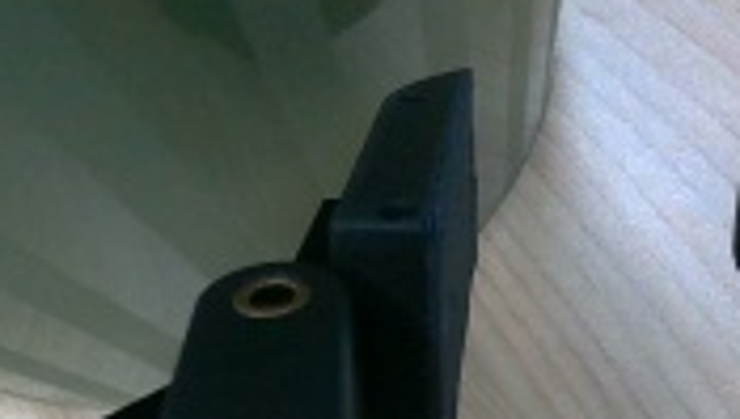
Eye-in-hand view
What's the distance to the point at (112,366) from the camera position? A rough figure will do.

16 centimeters.

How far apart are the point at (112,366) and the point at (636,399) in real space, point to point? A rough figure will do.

9 centimeters.

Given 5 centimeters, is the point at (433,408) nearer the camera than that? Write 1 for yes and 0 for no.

0

